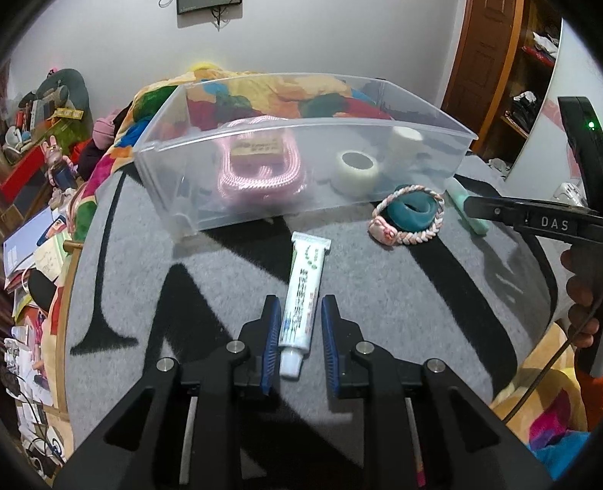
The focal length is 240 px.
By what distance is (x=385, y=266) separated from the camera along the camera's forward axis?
147 mm

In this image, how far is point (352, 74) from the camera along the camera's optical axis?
1.472m

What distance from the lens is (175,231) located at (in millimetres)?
144

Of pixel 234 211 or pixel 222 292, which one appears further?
pixel 234 211

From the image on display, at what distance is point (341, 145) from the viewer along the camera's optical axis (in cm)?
13.2

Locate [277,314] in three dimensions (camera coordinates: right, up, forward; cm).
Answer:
(-1.1, -3.3, 10.7)

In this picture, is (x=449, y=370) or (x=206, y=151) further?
(x=206, y=151)

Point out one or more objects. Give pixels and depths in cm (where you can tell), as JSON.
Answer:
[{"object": "tape roll", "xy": [358, 169], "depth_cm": 15.2}, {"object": "white roll", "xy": [405, 137], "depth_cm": 13.7}, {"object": "white tube", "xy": [301, 303], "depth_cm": 12.0}, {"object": "pink coiled cord", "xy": [261, 169]}, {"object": "mint-green bottle", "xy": [476, 225], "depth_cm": 17.0}, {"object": "teal ring", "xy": [413, 211]}]

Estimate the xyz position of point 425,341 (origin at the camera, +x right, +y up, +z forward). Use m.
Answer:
(0.072, -0.056, 0.115)

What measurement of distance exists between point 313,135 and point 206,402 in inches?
5.15

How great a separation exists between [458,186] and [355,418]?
0.221 m

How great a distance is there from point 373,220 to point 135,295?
167 millimetres

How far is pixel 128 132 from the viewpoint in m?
0.472

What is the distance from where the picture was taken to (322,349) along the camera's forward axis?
0.113 metres

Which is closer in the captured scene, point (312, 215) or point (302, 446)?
point (302, 446)

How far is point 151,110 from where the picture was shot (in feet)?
1.537

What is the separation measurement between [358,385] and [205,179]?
125mm

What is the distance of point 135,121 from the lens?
470 mm
